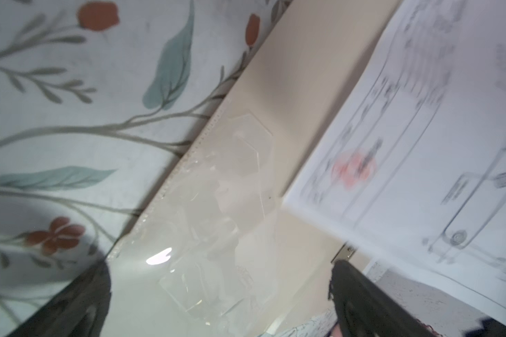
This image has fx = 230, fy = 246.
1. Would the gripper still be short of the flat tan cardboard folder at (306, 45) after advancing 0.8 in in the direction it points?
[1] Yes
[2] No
[1]
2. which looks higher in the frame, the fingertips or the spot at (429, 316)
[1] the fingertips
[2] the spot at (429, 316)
[1]
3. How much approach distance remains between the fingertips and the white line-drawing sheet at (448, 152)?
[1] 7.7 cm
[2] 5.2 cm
[1]
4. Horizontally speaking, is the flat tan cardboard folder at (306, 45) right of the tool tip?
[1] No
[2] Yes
[2]
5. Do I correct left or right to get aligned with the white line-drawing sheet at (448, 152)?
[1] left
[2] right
[2]
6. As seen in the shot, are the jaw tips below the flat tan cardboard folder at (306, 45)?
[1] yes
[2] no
[1]
